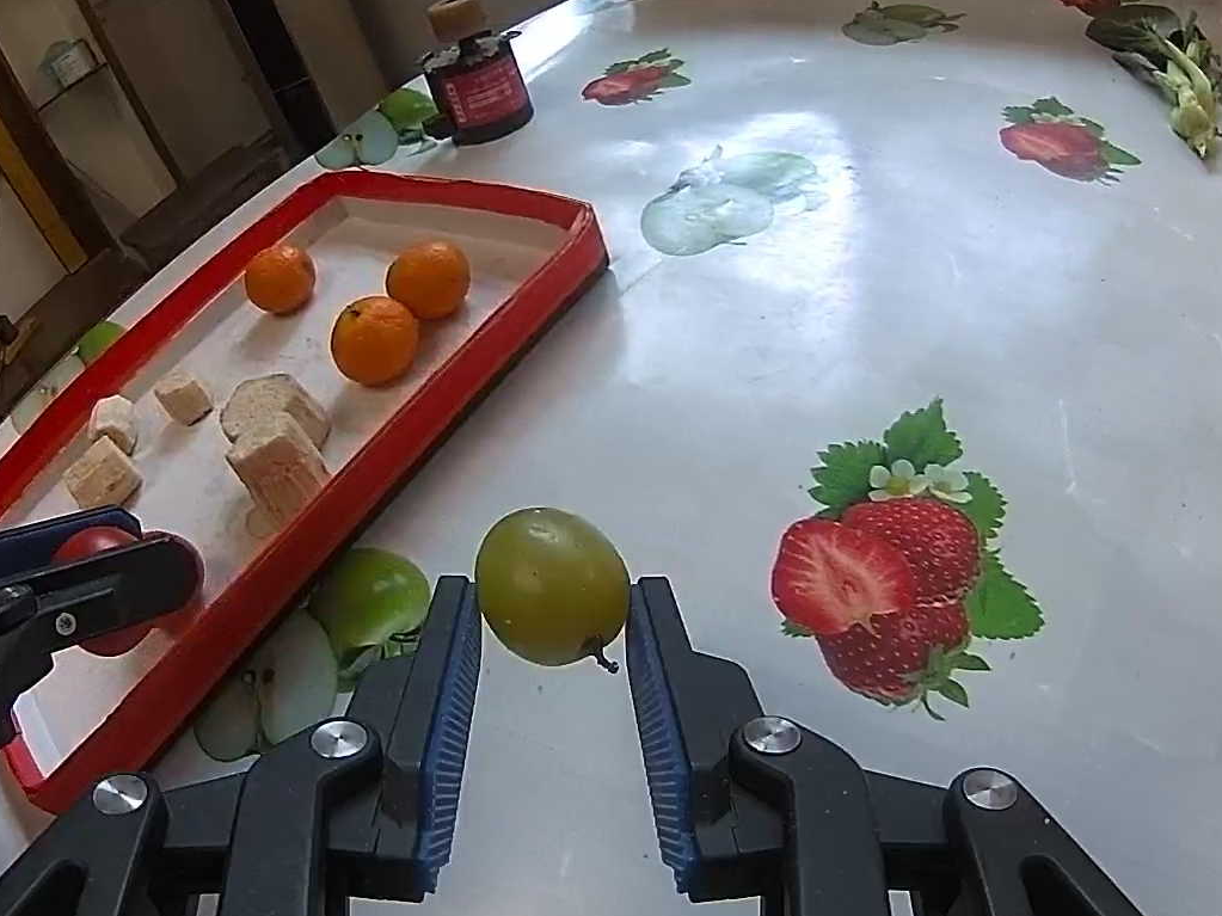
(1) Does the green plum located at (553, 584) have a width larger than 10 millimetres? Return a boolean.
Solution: true
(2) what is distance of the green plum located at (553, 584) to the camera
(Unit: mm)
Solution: 114 millimetres
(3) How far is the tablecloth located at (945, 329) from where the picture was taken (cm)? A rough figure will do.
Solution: 23 centimetres
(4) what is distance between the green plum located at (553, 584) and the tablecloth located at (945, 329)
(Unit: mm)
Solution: 184 millimetres
